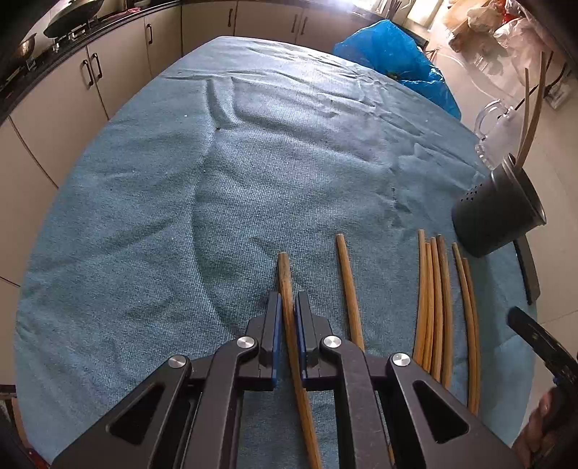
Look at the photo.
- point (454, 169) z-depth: 9.4 inches
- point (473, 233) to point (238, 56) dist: 15.7 inches
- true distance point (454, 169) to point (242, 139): 11.3 inches
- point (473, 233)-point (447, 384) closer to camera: point (447, 384)
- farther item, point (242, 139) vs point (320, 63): point (320, 63)
